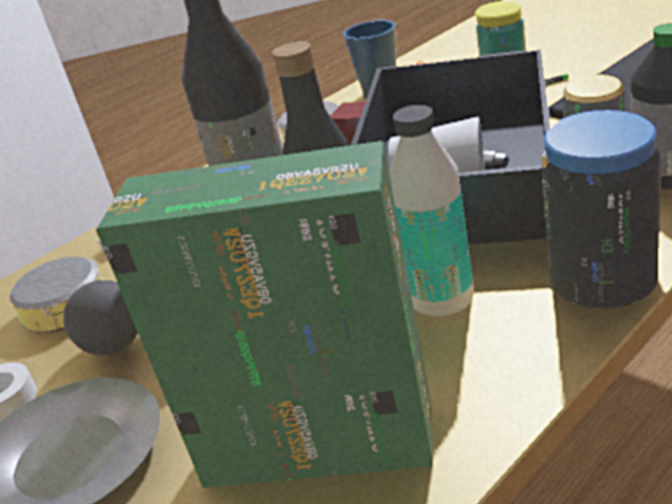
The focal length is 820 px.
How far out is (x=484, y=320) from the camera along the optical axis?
26.57 inches

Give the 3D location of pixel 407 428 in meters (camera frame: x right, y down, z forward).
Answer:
(0.047, 0.116, 0.537)

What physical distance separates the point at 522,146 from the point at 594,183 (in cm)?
33.2

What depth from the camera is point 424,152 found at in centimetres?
62.3

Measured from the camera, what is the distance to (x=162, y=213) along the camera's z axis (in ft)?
1.537

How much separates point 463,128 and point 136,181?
1.282ft

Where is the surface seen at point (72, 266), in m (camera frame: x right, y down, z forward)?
(-0.259, 0.014, 0.819)

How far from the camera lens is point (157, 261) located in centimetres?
47.8

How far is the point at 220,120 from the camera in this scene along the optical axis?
2.464 ft

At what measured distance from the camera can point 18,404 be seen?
69.5cm

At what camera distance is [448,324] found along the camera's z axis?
681 millimetres

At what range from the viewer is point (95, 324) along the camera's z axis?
27.56 inches

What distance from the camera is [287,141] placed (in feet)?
2.167

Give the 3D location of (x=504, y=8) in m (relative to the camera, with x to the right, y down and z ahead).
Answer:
(0.214, -0.309, 1.023)

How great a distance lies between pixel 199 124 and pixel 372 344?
0.352m
